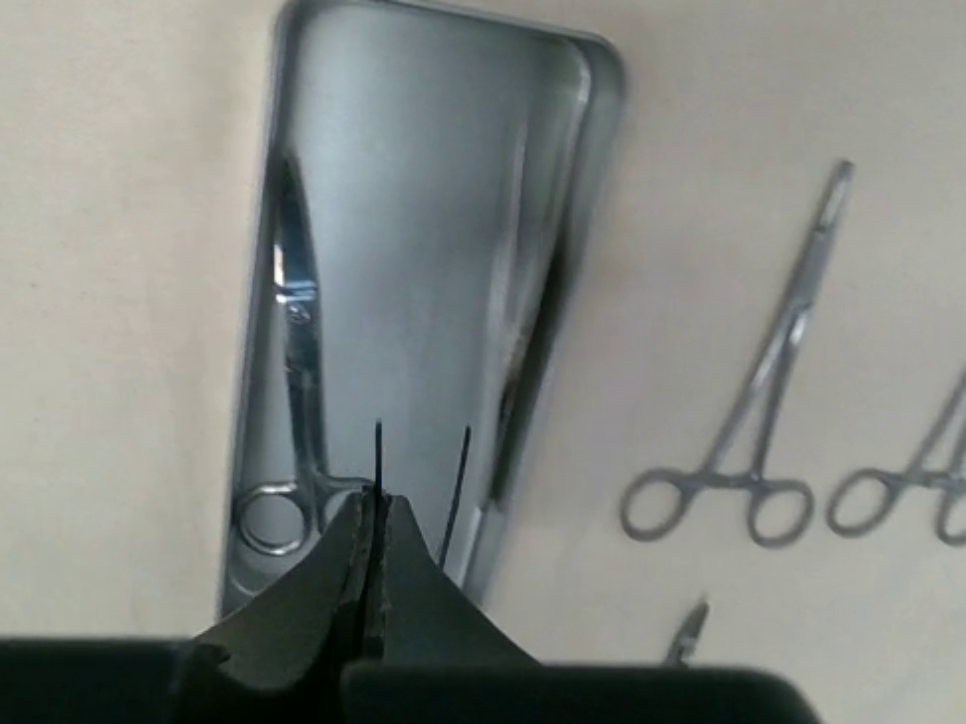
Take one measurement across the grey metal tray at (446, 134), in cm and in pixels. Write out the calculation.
True size ~ 14.4 cm
Edge pixels: (344, 474), (464, 13)
Apparent size = sqrt((464 - 344)**2 + (474 - 13)**2) = 476 px
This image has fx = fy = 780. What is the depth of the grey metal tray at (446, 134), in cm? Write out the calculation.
Distance = focal length * true size / apparent size = 780 * 14.4 / 476 = 23.6 cm
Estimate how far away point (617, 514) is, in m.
0.282
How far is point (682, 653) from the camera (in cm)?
31.7
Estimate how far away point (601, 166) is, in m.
0.225
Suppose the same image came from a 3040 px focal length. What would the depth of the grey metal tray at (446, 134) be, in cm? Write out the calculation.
Distance = focal length * true size / apparent size = 3040 * 14.4 / 476 = 92.0 cm
